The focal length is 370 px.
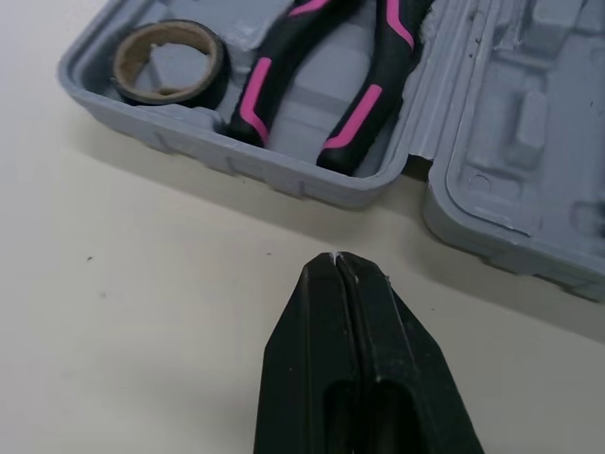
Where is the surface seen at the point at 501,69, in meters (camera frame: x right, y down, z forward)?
(0.076, -0.061, 0.142)

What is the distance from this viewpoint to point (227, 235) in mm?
125

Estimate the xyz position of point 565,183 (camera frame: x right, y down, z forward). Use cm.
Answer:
(8.8, -1.5, 12.5)

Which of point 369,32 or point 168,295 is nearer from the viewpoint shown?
point 168,295

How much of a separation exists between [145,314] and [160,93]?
0.242ft

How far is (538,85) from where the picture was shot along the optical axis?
14.1 cm

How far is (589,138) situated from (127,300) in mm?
167

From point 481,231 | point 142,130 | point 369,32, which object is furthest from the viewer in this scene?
point 369,32

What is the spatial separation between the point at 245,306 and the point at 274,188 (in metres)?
0.042

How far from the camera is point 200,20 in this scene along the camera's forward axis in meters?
0.148

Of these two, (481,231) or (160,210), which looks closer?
(481,231)

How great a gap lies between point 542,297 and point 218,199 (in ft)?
0.362

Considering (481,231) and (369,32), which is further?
(369,32)

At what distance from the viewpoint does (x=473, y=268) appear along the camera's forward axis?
12.0cm

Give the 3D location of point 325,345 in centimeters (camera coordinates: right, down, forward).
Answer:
(0.3, 1.9, 6.1)

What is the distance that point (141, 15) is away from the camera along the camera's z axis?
0.139m

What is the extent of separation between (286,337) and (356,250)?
61 mm

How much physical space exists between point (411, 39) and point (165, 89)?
0.087m

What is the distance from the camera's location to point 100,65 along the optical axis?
0.128 meters

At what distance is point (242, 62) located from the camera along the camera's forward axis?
0.134m

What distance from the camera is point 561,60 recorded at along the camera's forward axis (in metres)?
0.146

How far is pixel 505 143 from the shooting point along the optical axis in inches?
4.94

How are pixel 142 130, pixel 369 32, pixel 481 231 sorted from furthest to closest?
pixel 369 32, pixel 142 130, pixel 481 231
